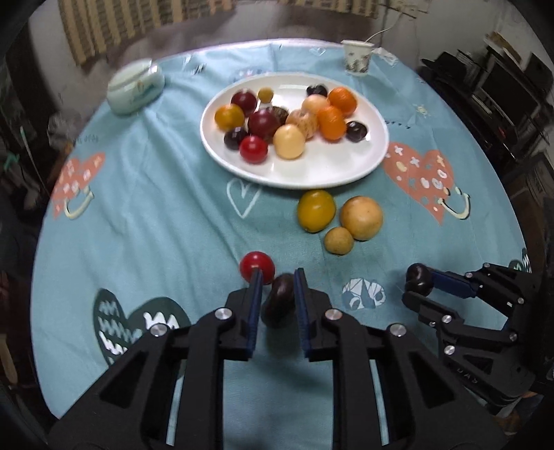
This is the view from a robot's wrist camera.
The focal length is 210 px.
<question>Please compute the straight-line distance between the dark brown oblong fruit located at 279,300 and the small tan fruit located at 338,240. Give it in inches.</question>
<answer>3.3 inches</answer>
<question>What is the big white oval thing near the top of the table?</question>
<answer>It is a plate holding a pile of colorful fruit.</answer>
<question>Checking: how far is the paper cup located at 357,56 from my camera right now in inches?</question>
<answer>13.2 inches</answer>
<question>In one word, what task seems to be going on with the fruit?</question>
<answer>Sorting</answer>
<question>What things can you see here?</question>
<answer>There is a patterned blue tablecloth, a white plate, assorted round fruits, a lidded dish, a small cup and black robot grippers.</answer>
<question>What is the direct line distance between the yellow-orange fruit located at 316,209 and the paper cup located at 357,56 in inches?</question>
<answer>15.5 inches</answer>
<question>Would the pale green lidded dish located at 136,87 be more than 6 inches from the camera in this shot? Reply YES or NO.</question>
<answer>YES</answer>
